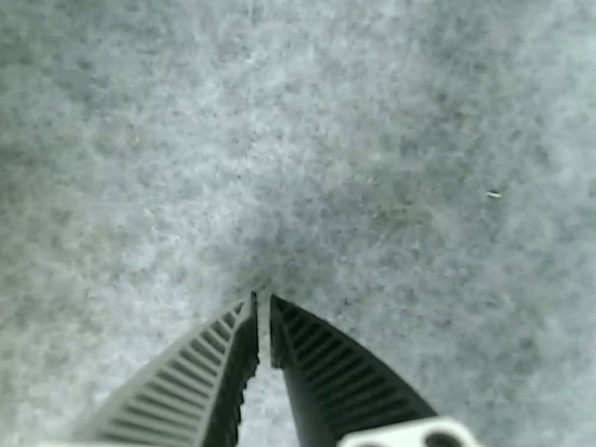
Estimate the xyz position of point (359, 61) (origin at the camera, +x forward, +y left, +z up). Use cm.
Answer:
(14.5, -1.9, 5.0)

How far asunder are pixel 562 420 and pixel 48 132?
0.674 feet

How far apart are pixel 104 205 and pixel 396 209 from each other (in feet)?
0.306

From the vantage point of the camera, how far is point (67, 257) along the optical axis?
0.150 meters

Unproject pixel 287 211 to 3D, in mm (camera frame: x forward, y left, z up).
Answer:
(153, 3, 4)

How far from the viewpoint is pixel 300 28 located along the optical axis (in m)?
0.142

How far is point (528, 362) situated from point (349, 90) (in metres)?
0.116

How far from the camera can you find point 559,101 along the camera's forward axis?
153 millimetres

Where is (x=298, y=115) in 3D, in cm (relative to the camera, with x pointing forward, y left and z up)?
(14.7, 0.0, 3.4)

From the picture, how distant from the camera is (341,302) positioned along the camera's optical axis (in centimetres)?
16.1

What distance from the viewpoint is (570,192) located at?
159 mm

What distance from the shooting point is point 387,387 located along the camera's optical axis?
8.7cm

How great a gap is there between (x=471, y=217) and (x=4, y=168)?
0.488ft

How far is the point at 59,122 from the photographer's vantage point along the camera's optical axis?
5.56 inches

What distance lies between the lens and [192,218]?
0.494 feet

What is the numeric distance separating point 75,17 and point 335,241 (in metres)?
0.103

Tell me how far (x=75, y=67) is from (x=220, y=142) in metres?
0.047

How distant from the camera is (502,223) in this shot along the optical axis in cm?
15.9
